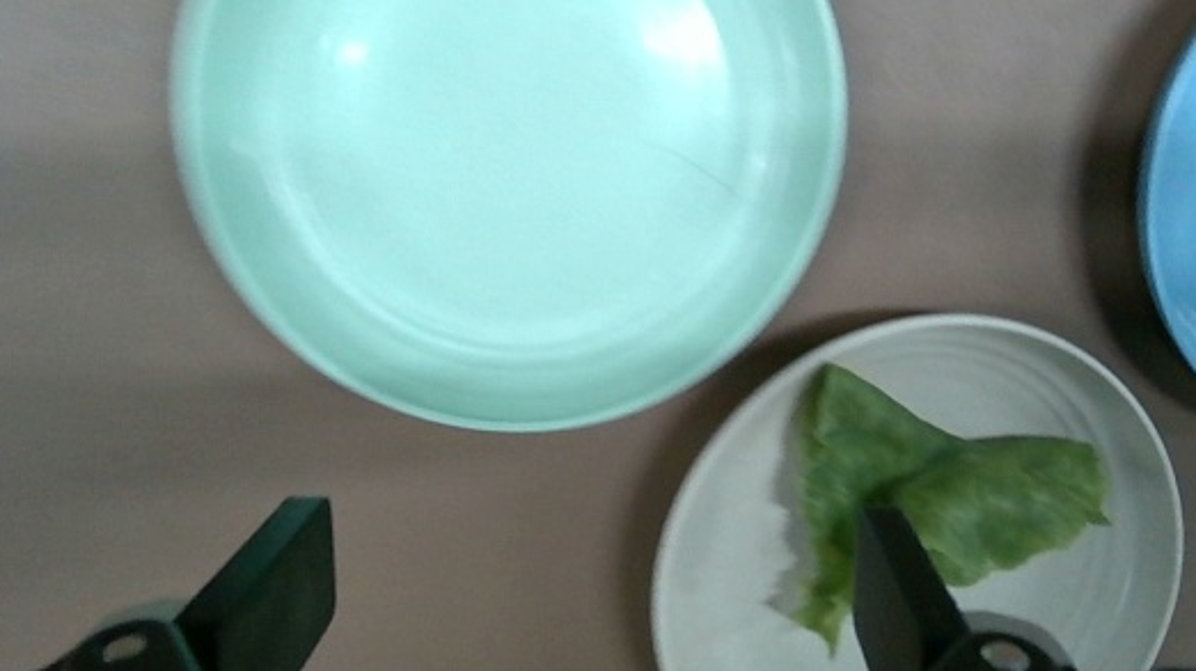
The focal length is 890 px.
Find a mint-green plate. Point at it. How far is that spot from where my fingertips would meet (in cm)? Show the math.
Where the fingertips would meet: pixel (595, 547), depth ≈ 16.4 cm
Mint-green plate: pixel (509, 92), depth ≈ 28.7 cm
Ahead = object depth - fingertip depth = 28.7 - 16.4 = 12.3 cm
Right of the fingertips ≈ -3.5 cm
Down from the fingertips ≈ -10.1 cm
Total distance = √(ahead² + right² + down²) = √(12.3² + (-3.5)² + (-10.1)²) = 16.3 cm
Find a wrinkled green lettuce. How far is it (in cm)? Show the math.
Location: (988, 504)
Edges: (799, 505), (1102, 509)
Size in the image = √((1102 - 799)² + (509 - 505)²) = 303 px
Real size ≈ 10.6 cm
Distance from the camera = focal length · real size / size in the image = 890 · 10.6 / 303 = 31.1 cm
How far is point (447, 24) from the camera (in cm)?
28.1
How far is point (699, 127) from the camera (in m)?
0.297
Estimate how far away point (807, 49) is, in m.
0.283
